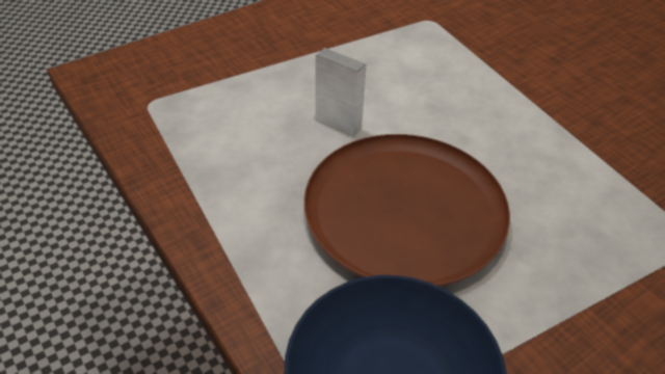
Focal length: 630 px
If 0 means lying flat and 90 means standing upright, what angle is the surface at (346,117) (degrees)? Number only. 90
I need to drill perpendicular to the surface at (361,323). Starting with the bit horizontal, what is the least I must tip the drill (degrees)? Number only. 55
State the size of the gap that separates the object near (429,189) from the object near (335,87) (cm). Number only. 2
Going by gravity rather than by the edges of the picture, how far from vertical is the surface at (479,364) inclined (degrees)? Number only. 43
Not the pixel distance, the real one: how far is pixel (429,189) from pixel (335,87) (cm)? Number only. 15
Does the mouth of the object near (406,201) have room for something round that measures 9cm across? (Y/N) Y
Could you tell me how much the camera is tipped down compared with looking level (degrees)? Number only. 46
